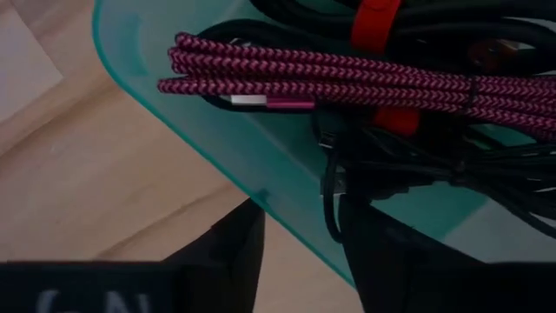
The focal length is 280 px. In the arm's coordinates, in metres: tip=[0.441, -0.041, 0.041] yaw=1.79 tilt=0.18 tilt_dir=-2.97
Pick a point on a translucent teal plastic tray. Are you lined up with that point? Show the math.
Translucent teal plastic tray: at (259, 147)
Spot straight below the gripper: (297, 179)
Error right in the picture ~ -0.021 m
Error up in the picture ~ 0.018 m
Picture right, in the arm's axes = (cos(yaw), sin(yaw)) = (cos(1.79), sin(1.79)) = (-0.217, 0.976)
Picture up, in the arm's axes = (-sin(yaw), cos(yaw)) = (-0.976, -0.217)
Move = error right * picture right + error up * picture up = -0.021 * (-0.217, 0.976) + 0.018 * (-0.976, -0.217) = (-0.013, -0.024) m
Target = tip + move = (0.441, -0.041) + (-0.013, -0.024) = (0.428, -0.065) m
Distance to move = sqrt((-0.013)**2 + (-0.024)**2) = 0.027 m
Lined up (within 0.02 m)? 0.027 >= 0.02, so no
